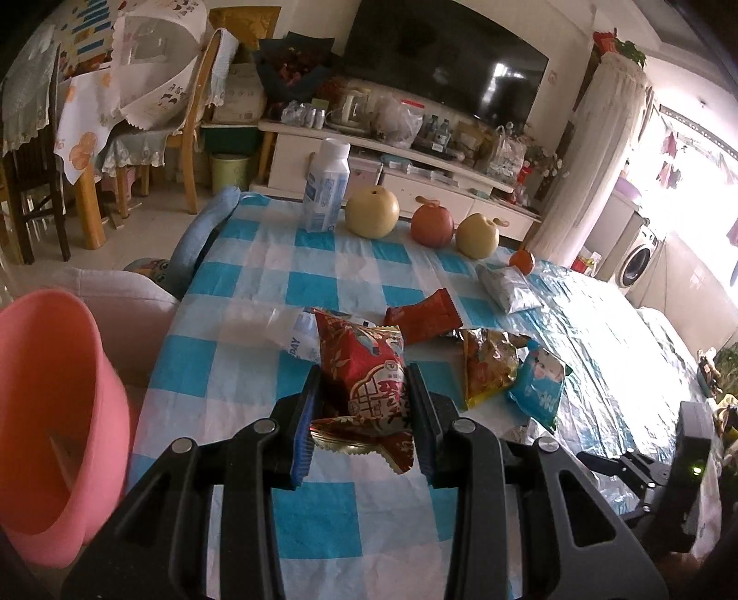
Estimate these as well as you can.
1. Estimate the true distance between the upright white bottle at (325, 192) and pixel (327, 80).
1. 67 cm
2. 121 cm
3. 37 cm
2
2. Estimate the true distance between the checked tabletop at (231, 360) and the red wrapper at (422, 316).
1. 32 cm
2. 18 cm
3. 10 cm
2
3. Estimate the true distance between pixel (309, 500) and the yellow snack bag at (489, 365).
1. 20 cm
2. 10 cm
1
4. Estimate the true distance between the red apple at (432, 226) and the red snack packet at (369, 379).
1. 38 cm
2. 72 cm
1
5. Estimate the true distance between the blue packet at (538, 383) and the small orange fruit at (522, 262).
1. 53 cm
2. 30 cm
2
